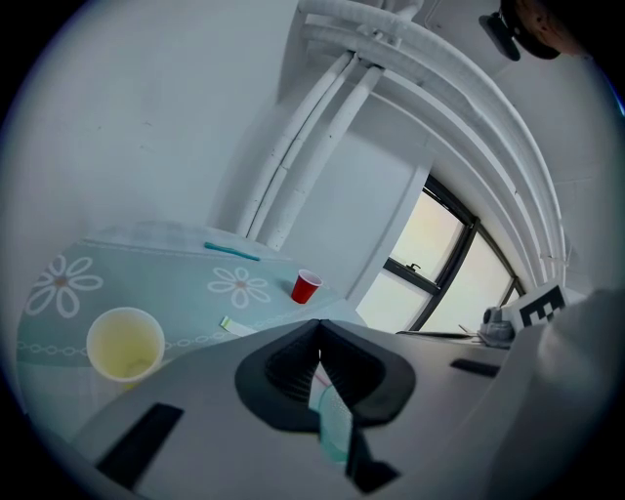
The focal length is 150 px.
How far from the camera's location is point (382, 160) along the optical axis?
803 mm

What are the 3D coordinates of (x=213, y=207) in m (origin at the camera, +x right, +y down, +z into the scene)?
(-0.623, -0.260, 0.793)

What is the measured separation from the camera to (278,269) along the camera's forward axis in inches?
20.83

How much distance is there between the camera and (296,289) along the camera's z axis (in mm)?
392

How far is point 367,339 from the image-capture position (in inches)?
2.90

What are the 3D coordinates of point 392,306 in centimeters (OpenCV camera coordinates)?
(77.3, 56.5, 131.3)

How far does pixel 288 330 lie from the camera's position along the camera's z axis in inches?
3.44

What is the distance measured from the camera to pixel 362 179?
829 mm

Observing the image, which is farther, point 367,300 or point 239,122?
point 367,300

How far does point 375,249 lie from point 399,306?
83.9cm

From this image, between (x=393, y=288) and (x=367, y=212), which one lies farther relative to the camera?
(x=393, y=288)

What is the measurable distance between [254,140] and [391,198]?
92.1 cm

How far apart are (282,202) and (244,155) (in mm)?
439

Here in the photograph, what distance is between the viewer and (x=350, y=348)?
2.81 inches

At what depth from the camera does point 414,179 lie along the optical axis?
80.9 cm

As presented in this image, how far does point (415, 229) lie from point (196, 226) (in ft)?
5.146

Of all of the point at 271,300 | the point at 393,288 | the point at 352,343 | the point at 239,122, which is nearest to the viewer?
the point at 352,343

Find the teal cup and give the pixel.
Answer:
(333,425)
